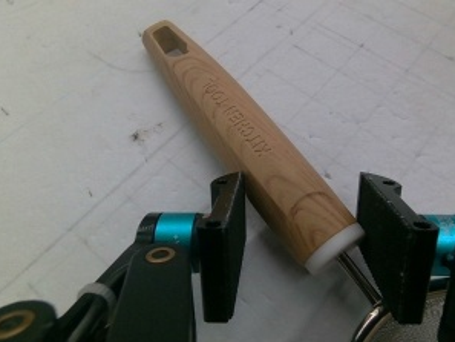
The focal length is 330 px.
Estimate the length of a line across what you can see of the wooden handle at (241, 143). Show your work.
Actual span ≈ 1.9 cm
Opposite edges: (222, 160), (270, 119)
Span in pixels = √((270 - 222)² + (160 - 119)²) = 63 px
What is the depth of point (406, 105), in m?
0.139
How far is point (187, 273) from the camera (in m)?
0.063
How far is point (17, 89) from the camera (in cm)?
13.8
